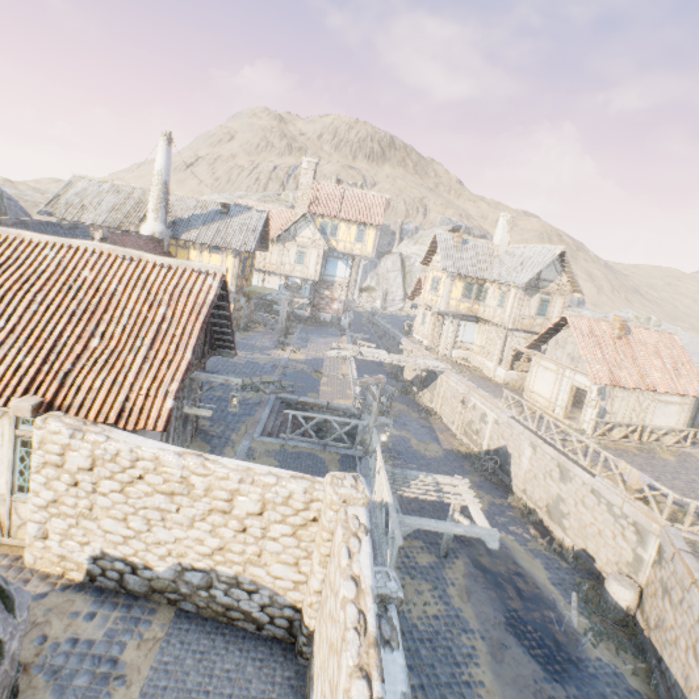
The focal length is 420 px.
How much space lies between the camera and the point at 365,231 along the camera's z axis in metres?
37.9

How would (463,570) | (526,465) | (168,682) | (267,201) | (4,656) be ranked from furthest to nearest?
1. (267,201)
2. (526,465)
3. (463,570)
4. (168,682)
5. (4,656)

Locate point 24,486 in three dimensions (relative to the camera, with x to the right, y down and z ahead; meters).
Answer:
(-6.44, 2.69, 8.55)

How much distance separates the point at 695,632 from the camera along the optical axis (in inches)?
447

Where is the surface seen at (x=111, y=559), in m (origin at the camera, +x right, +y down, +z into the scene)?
(-4.45, 3.88, 8.15)

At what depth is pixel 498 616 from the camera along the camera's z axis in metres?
13.9

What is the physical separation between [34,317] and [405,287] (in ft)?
225

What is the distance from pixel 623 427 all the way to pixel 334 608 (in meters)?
21.7

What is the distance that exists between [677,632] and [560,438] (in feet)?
31.3

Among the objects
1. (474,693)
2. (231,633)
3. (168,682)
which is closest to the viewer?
(168,682)

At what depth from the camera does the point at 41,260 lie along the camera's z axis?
9835mm

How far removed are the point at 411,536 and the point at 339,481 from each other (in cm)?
1128

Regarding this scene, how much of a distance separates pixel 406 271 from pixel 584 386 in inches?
2170

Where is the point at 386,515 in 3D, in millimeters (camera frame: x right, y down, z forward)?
(1565, 6817, 17949)

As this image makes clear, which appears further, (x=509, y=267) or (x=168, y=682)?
(x=509, y=267)

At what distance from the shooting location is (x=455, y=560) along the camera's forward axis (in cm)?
1607

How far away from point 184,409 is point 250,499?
16.6 feet

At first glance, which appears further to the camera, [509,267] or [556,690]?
[509,267]

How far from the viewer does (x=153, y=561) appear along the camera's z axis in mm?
8055

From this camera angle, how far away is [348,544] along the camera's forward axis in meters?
6.15

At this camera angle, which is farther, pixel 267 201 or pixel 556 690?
pixel 267 201

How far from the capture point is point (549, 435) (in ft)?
69.2

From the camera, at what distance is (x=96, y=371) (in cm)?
865
